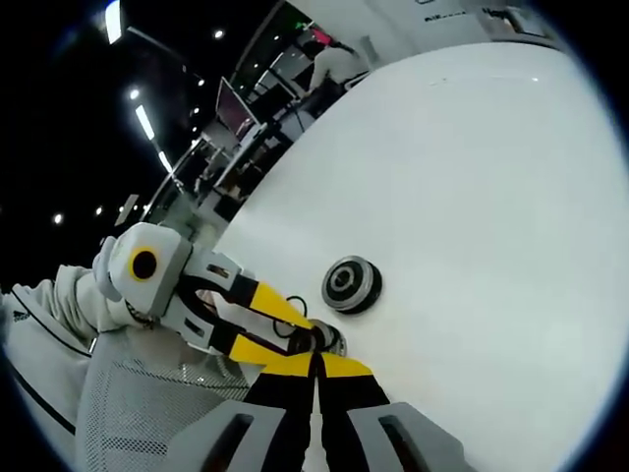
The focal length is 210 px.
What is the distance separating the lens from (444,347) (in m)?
0.09

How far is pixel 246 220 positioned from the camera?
46.2 centimetres

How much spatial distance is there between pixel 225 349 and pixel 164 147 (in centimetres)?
497.5

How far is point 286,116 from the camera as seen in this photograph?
1819mm

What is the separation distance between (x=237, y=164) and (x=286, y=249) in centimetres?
48.1

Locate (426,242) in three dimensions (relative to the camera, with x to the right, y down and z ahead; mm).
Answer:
(81, -6, 140)

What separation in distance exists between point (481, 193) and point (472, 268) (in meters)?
0.07

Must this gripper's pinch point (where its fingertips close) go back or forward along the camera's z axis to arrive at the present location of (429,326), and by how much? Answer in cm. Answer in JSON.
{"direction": "back", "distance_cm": 1.9}

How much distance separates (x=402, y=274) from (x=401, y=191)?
0.295ft

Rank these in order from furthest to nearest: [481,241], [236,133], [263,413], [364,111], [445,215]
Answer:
[236,133], [364,111], [445,215], [481,241], [263,413]

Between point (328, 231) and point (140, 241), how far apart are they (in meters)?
0.18

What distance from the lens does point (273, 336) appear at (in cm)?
19.0

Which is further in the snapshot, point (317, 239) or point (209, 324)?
point (317, 239)

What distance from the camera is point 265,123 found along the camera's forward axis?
57.6 cm

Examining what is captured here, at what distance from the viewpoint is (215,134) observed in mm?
4151

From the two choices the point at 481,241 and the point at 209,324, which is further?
the point at 209,324

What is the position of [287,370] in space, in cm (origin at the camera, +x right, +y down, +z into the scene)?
(-1.3, 5.2, 7.9)

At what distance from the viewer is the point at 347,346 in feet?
0.45

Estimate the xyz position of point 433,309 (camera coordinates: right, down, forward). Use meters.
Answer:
(0.072, 0.036, 0.110)

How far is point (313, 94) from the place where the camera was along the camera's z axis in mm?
1621

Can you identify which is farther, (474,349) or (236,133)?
(236,133)

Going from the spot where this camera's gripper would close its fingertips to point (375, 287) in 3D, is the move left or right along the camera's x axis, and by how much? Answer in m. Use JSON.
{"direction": "right", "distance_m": 0.036}

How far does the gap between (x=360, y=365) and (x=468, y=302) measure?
0.07 m

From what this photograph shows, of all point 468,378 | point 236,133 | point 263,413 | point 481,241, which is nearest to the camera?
point 263,413

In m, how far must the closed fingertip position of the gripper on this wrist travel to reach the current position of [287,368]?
0.05

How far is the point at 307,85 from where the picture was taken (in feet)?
7.99

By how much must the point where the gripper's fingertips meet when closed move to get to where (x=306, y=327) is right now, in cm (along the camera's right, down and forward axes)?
(-1.2, -0.9, 1.0)
